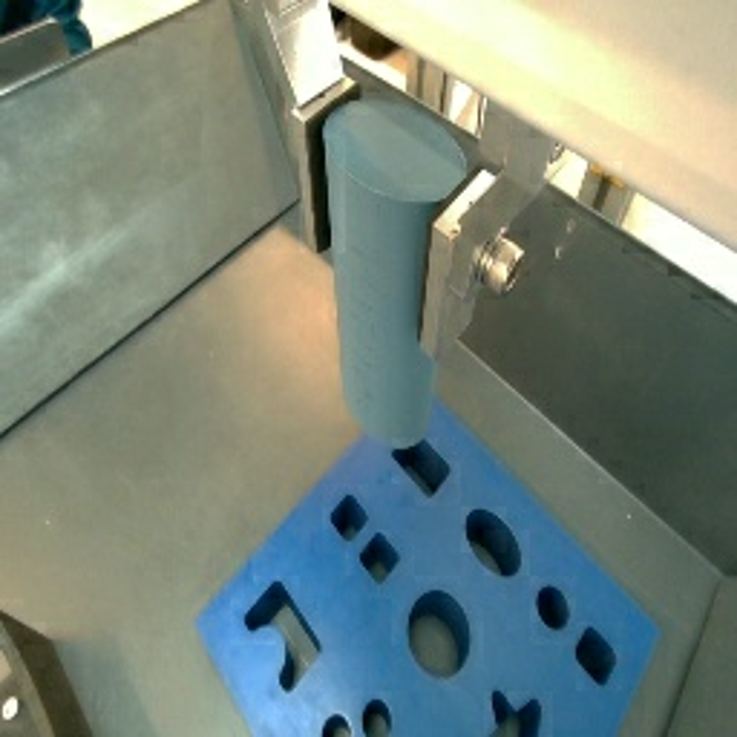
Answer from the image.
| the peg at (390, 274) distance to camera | 12.4 centimetres |
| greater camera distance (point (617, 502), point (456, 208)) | Point (617, 502) |
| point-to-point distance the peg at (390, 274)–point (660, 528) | 40.2 centimetres |
